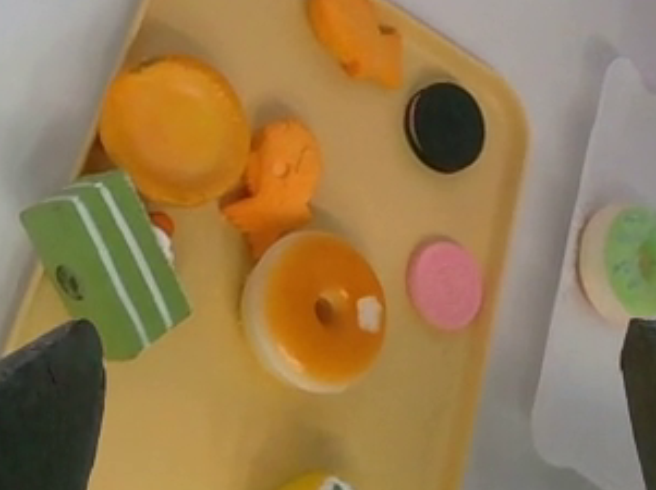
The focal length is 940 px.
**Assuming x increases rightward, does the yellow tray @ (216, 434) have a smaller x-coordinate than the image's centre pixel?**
Yes

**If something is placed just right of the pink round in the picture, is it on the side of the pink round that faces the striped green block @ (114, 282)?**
No

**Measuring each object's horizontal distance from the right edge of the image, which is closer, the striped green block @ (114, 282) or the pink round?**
The pink round

